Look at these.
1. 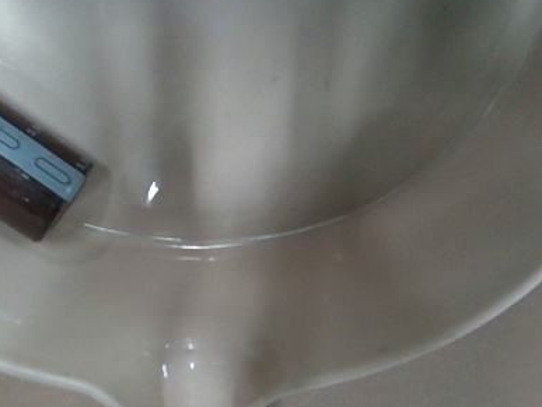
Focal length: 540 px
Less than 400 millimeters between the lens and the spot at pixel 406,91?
Yep
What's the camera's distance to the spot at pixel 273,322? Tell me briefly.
Estimated at 158 millimeters.
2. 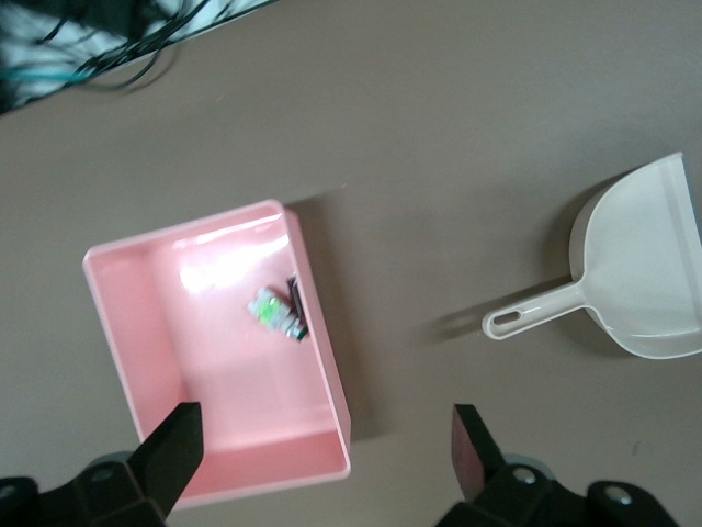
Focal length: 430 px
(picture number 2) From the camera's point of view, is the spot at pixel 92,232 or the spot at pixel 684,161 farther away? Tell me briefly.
The spot at pixel 92,232, by depth.
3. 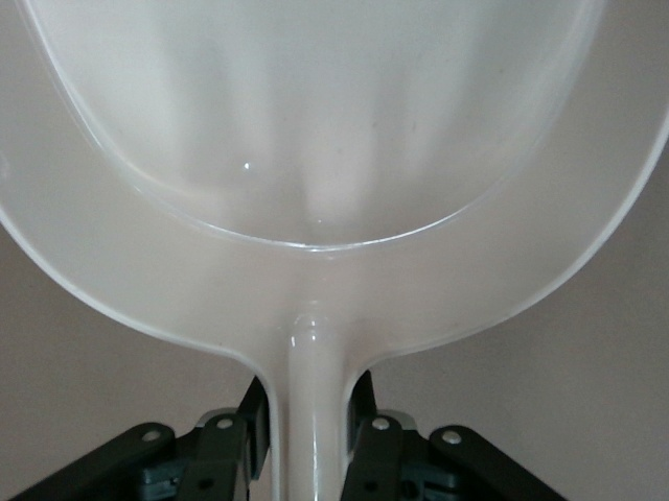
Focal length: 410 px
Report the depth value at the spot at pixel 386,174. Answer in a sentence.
That's 167 millimeters.
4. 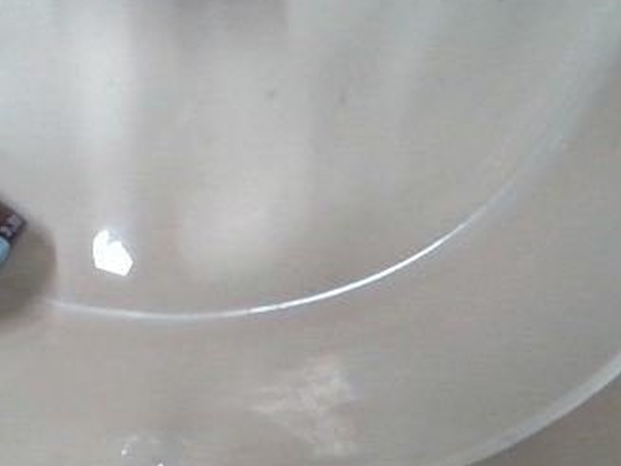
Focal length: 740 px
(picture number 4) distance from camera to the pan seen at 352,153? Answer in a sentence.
That's 188 millimeters.
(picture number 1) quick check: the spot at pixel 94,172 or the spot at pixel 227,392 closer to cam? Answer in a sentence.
The spot at pixel 227,392 is in front.
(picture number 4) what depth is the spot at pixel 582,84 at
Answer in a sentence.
Its depth is about 176 millimeters.
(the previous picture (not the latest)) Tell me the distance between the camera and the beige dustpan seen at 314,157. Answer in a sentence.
The beige dustpan seen at 314,157 sits about 165 millimeters away.
